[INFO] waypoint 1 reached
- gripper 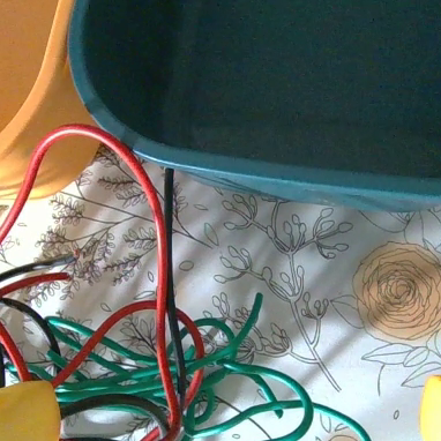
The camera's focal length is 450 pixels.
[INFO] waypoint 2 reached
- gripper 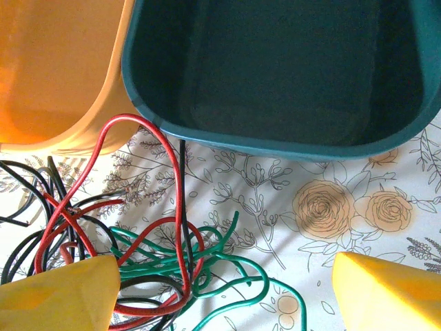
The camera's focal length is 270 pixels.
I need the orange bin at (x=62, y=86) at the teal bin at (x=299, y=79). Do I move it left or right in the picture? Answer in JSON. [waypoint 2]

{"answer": "right"}

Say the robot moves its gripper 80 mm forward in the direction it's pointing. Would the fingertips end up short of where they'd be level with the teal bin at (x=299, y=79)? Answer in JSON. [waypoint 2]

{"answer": true}

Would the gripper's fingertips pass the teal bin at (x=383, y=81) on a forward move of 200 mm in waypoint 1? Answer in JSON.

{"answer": true}

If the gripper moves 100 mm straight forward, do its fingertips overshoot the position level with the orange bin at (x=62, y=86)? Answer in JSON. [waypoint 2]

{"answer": false}

